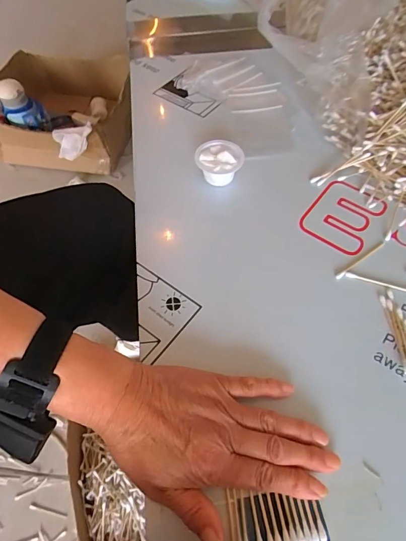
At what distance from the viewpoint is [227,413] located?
10.73 inches

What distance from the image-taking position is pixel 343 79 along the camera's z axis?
1.480 ft

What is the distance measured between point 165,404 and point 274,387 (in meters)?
0.088

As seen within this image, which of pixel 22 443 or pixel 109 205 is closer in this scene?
pixel 22 443

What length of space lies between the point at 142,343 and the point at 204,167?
0.201m

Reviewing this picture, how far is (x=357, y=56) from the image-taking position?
0.440 m

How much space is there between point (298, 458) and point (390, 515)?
7.4 cm

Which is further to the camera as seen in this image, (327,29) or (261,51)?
(261,51)

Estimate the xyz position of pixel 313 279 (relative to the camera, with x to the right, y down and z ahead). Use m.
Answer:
(0.108, 0.009, 0.359)

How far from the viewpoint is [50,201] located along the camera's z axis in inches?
14.75

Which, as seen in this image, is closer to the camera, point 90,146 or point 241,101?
point 241,101

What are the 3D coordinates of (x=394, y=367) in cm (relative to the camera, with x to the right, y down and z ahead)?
(16.3, 8.3, 31.1)

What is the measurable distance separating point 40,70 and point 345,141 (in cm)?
115.5

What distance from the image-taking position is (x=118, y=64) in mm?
1179

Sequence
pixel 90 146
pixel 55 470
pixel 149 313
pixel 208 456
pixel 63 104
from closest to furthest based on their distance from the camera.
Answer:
pixel 208 456 < pixel 149 313 < pixel 55 470 < pixel 90 146 < pixel 63 104

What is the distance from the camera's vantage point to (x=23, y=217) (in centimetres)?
37.6

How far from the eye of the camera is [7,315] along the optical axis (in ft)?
0.800

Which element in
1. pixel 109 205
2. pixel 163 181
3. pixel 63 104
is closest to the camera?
pixel 109 205

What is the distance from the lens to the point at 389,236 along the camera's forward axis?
378 millimetres

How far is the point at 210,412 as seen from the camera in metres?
0.269

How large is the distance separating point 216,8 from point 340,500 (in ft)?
2.530

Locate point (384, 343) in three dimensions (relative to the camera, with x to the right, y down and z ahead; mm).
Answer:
(160, 64, 323)

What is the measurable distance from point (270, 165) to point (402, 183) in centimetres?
14.6
